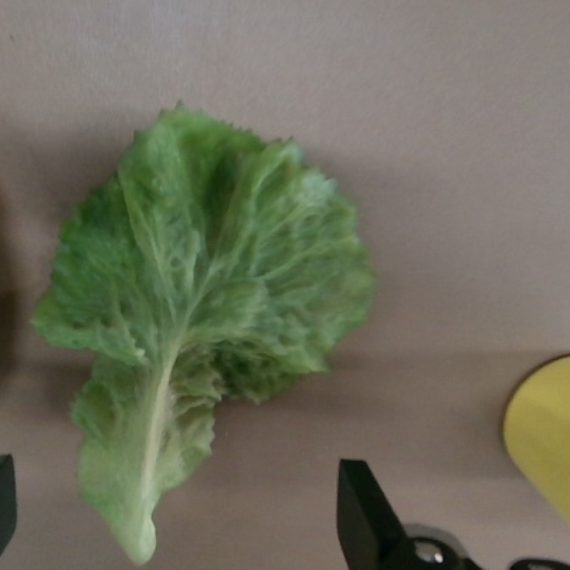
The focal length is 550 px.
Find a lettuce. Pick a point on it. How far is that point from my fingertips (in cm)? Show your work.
Where the fingertips would meet: pixel (181, 473), depth ≈ 16.4 cm
Lettuce: pixel (211, 271), depth ≈ 20.5 cm
Forward = object depth − fingertip depth = 20.5 − 16.4 = 4.1 cm
Right of the fingertips ≈ 0.9 cm
Down from the fingertips ≈ -6.0 cm
Straight-line distance = √(forward² + right² + down²) = √(4.1² + 0.9² + (-6.0)²) = 7.3 cm
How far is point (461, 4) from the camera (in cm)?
19.6
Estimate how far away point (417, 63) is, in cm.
20.1
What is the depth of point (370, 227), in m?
0.218
